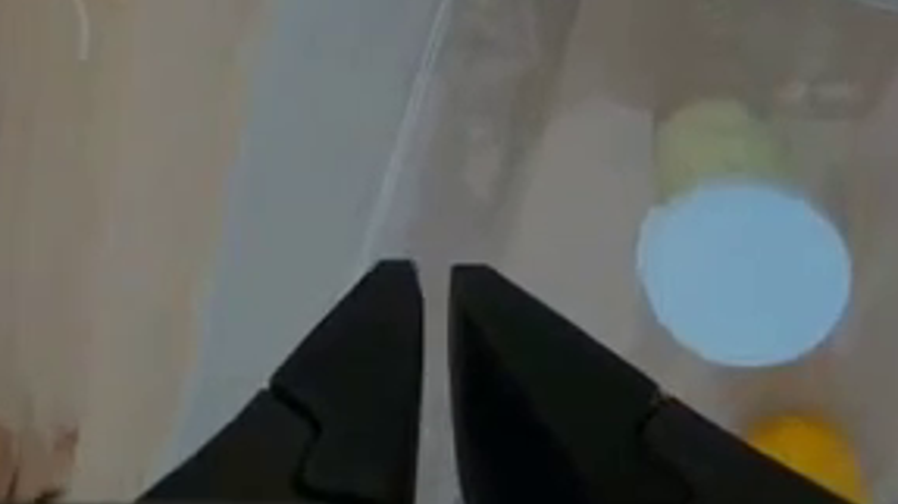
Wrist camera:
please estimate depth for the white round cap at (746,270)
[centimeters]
14.1 cm
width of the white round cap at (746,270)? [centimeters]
2.8 cm
